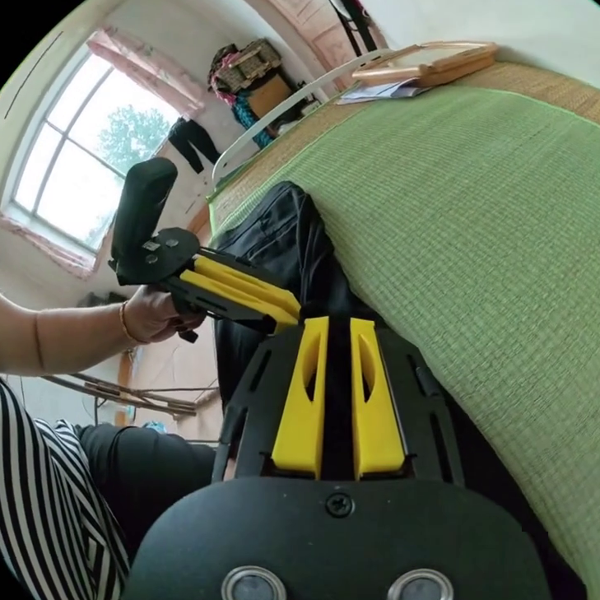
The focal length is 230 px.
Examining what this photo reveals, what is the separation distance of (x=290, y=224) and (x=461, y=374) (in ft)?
1.349

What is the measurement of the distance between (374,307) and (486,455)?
22.0 centimetres

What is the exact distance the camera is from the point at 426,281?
26.6 centimetres

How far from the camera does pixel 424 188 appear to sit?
0.340 metres

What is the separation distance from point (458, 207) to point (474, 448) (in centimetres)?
32.4

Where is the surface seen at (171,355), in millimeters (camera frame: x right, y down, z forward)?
(-1517, 589, 2479)

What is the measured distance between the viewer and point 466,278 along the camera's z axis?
9.23 inches

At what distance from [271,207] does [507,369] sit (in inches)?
21.67

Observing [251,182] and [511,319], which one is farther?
[251,182]

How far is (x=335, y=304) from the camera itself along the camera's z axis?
0.322 metres

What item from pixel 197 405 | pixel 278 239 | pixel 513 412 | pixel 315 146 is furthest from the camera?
pixel 197 405

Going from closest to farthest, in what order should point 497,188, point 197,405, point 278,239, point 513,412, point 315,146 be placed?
1. point 513,412
2. point 497,188
3. point 278,239
4. point 315,146
5. point 197,405

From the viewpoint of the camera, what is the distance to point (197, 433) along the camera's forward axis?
62.34 inches

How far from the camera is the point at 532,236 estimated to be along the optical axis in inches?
7.68

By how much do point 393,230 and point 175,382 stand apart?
2.525 m

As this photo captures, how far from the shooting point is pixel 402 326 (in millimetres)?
259

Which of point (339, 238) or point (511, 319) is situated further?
point (339, 238)

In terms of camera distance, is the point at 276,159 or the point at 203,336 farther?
the point at 203,336

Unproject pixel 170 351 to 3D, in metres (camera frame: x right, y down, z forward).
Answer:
(-1.556, 0.554, 2.535)

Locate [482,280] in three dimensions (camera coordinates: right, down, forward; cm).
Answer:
(21.4, -3.0, 22.0)

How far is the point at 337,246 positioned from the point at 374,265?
8.6 centimetres

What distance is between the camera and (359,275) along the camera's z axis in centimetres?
33.5

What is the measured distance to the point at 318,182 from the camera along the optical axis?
544 millimetres
